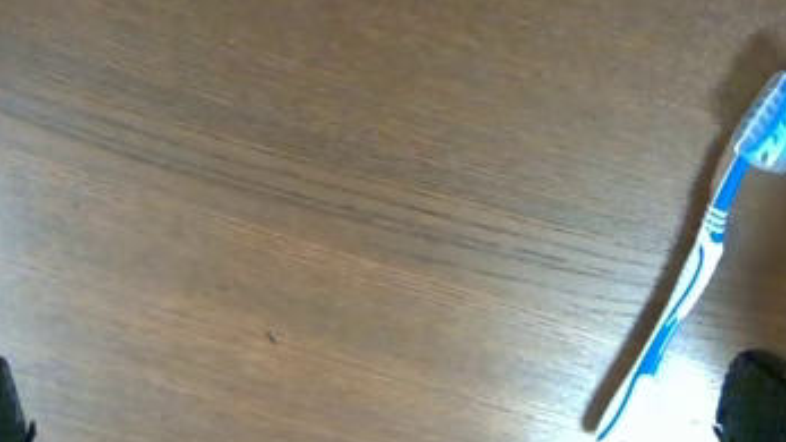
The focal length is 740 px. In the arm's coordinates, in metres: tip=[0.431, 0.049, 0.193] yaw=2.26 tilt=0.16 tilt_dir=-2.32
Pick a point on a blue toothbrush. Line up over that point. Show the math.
Blue toothbrush: pixel (782, 119)
Where the gripper would land: (390, 68)
Gap right in the picture ≈ 0.150 m
Gap up in the picture ≈ -0.015 m
Picture right, in the arm's axes = (cos(yaw), sin(yaw)) = (cos(2.26), sin(2.26)) = (-0.636, 0.772)
Picture up, in the arm's axes = (-sin(yaw), cos(yaw)) = (-0.772, -0.636)
Move = gap right × picture right + gap up × picture up = 0.150 × (-0.636, 0.772) + (-0.015) × (-0.772, -0.636) = (-0.084, 0.125) m
New position = tip + move = (0.431, 0.049) + (-0.084, 0.125) = (0.347, 0.174) m
Distance to move = √((-0.084)² + 0.125²) = 0.151 m
Lined up to begin with (within 0.02 m)? 0.151 ≥ 0.02, so no
